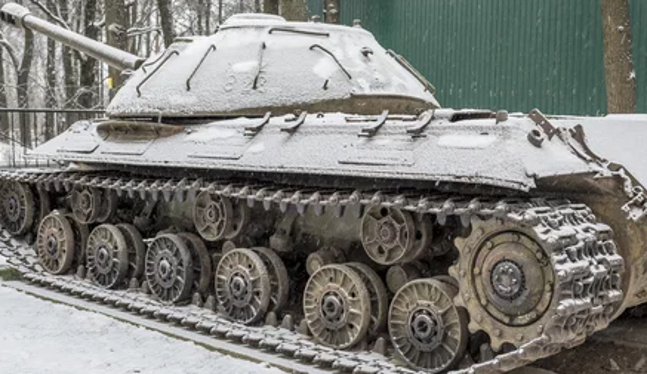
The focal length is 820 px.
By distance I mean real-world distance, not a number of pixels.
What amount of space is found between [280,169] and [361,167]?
29.9 inches

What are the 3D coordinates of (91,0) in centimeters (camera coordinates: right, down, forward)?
(-563, -453, 2018)

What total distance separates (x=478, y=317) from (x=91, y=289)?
4291 mm

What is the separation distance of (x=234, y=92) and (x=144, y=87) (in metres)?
1.15

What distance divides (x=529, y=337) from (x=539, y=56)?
7.12 meters

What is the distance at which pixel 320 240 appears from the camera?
6.61m

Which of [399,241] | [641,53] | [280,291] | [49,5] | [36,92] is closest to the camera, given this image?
[399,241]

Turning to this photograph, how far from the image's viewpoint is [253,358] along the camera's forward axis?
19.5 feet

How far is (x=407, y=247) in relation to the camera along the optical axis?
17.6 feet

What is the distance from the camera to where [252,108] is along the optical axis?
701 centimetres

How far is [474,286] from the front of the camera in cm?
484

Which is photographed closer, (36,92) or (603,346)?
(603,346)

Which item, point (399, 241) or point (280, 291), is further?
point (280, 291)

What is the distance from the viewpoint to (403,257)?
5.42m

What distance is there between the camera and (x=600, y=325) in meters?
4.60

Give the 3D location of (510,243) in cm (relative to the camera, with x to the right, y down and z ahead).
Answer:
(107, 32, 466)

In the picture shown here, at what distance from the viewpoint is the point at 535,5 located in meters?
11.0

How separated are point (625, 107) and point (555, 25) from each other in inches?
90.1

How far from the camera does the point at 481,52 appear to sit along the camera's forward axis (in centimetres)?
1186

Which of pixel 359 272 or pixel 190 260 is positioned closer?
pixel 359 272

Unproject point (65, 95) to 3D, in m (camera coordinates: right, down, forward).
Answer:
(-8.04, -2.88, 26.11)

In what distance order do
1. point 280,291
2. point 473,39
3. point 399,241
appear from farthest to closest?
point 473,39, point 280,291, point 399,241

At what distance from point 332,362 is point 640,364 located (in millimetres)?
2310
